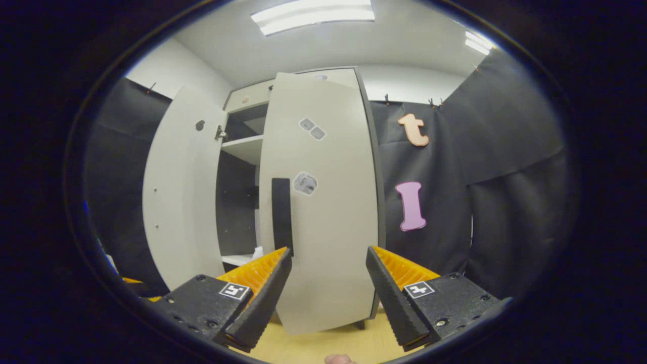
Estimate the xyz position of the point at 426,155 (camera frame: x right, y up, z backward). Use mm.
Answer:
(633, 213, -853)

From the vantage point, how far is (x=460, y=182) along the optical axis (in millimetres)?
769

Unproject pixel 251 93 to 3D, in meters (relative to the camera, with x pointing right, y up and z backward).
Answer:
(-0.286, 0.407, -0.485)

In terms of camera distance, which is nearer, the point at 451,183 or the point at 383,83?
the point at 451,183

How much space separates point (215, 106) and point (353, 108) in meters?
0.48

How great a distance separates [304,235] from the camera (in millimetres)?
314

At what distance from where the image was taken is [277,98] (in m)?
0.32

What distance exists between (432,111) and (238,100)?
1270mm

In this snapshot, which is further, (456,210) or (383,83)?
(383,83)

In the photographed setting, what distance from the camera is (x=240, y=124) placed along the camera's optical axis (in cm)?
57.6

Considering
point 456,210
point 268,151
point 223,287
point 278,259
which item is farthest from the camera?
point 456,210

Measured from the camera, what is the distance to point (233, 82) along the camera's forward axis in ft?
4.38

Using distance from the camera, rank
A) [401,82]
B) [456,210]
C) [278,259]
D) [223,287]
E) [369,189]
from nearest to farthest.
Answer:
[223,287] → [278,259] → [369,189] → [456,210] → [401,82]

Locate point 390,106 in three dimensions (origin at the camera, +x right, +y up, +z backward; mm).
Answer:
(483, 666, -990)

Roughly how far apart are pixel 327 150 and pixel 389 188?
2.087 ft

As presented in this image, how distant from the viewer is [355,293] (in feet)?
1.04

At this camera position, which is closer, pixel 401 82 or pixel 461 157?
pixel 461 157

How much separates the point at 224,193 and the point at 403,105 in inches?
50.04

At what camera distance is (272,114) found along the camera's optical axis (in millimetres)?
309

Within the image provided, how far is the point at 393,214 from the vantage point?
32.66 inches

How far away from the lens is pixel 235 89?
506mm

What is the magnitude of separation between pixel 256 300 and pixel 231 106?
2.245 ft

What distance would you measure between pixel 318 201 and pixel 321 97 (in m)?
0.30
